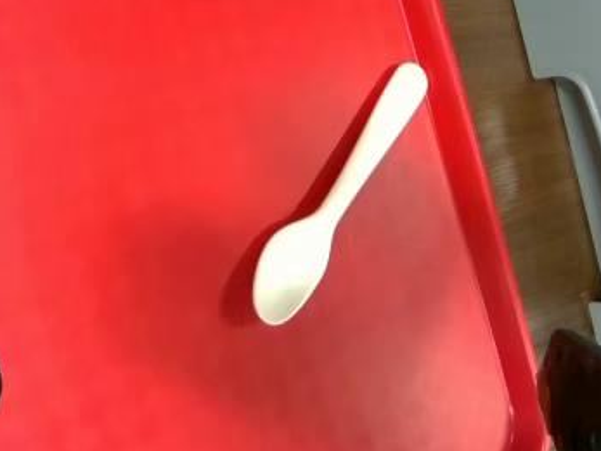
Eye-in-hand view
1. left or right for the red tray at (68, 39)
Left
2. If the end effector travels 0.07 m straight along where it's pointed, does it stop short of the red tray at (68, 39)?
Yep
